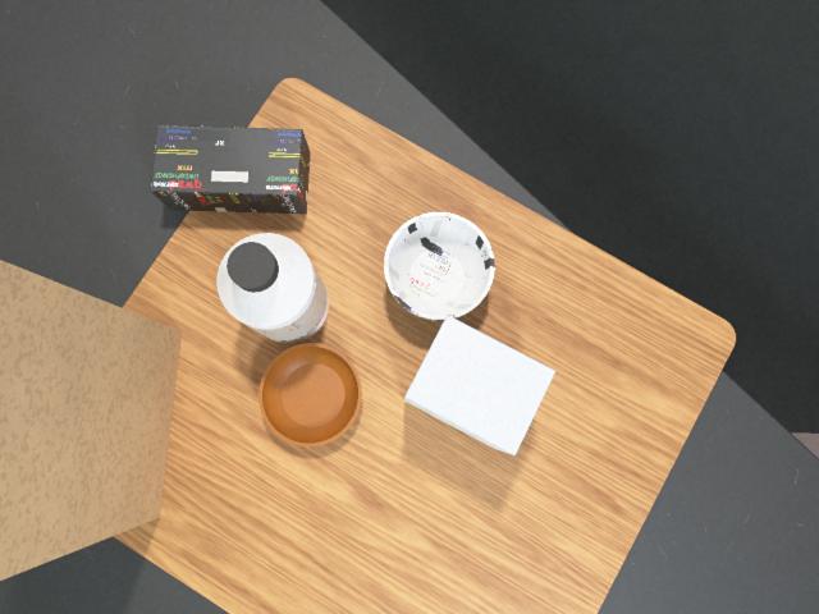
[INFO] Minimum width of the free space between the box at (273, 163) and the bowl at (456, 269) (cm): 8 cm
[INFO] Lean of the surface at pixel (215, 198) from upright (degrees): 1 deg
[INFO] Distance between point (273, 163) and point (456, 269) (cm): 17 cm
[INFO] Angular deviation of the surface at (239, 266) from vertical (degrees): 90 deg
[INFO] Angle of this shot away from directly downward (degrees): 10 deg
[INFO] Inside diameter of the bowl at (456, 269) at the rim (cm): 8 cm
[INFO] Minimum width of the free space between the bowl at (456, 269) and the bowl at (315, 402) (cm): 6 cm
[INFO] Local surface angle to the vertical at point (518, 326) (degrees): 90 deg
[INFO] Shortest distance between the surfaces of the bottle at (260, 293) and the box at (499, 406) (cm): 9 cm
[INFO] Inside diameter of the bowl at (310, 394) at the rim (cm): 7 cm
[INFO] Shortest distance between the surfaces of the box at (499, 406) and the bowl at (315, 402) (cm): 3 cm
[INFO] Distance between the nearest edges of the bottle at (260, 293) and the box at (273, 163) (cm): 4 cm
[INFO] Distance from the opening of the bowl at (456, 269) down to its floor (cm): 4 cm
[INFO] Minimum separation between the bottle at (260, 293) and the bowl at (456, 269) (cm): 5 cm
